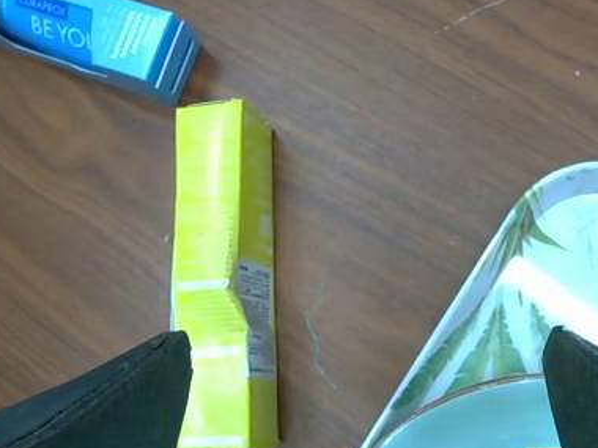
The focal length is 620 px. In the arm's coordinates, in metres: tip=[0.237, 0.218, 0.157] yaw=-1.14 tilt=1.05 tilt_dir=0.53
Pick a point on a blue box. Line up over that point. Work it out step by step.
Blue box: at (136, 46)
Going straight down, the gripper lands at: (417, 355)
Offset right in the picture ≈ -0.132 m
Offset up in the picture ≈ 0.149 m
Picture right, in the arm's axes = (cos(yaw), sin(yaw)) = (cos(-1.14), sin(-1.14)) = (0.418, -0.909)
Picture up, in the arm's axes = (-sin(yaw), cos(yaw)) = (0.909, 0.418)
Move = offset right × picture right + offset up × picture up = -0.132 × (0.418, -0.909) + 0.149 × (0.909, 0.418) = (0.080, 0.182) m
New position = tip + move = (0.237, 0.218) + (0.080, 0.182) = (0.317, 0.400) m
Length of the move = √(0.080² + 0.182²) = 0.199 m
Lined up already (within 0.02 m)? 0.199 ≥ 0.02, so no
